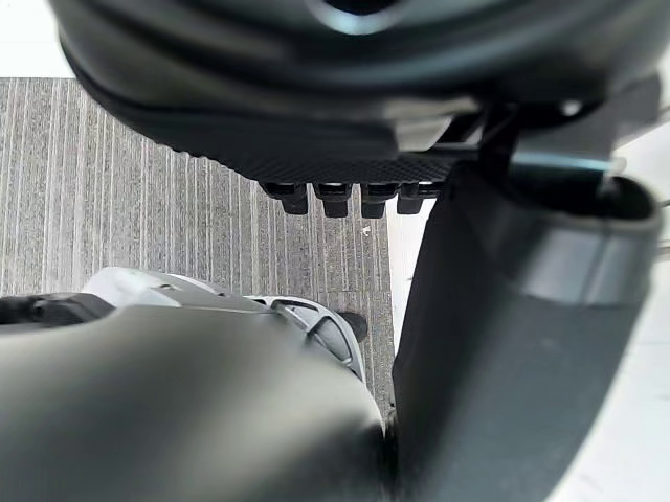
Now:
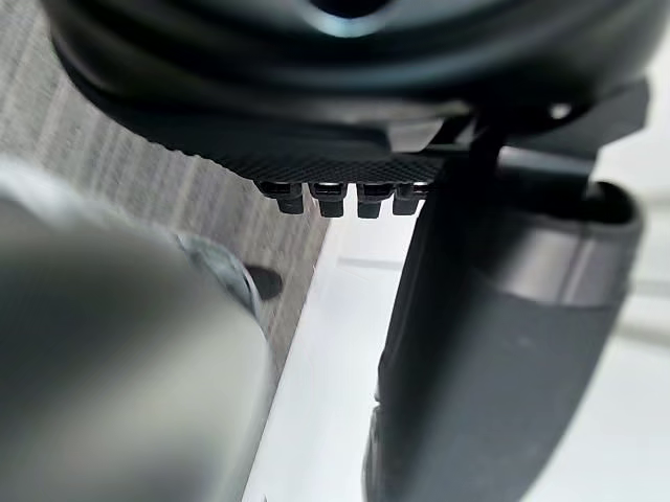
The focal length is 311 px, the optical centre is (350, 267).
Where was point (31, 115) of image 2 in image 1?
[113, 250]
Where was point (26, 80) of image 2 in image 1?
[100, 224]
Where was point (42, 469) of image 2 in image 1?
out of view
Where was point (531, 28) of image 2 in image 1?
on the gripper
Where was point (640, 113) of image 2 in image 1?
on the gripper
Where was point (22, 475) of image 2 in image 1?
out of view
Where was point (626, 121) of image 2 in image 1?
on the gripper
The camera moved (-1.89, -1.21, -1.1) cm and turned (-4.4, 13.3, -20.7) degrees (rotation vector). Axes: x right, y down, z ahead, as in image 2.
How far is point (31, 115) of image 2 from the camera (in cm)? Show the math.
Same point in image 1: (113, 250)
Lens distortion: too large to triangulate
Depth by eye ≈ 46.7 cm
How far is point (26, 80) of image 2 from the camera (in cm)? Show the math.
Same point in image 1: (100, 224)
Lens distortion: too large to triangulate
Depth by eye ≈ 46.0 cm
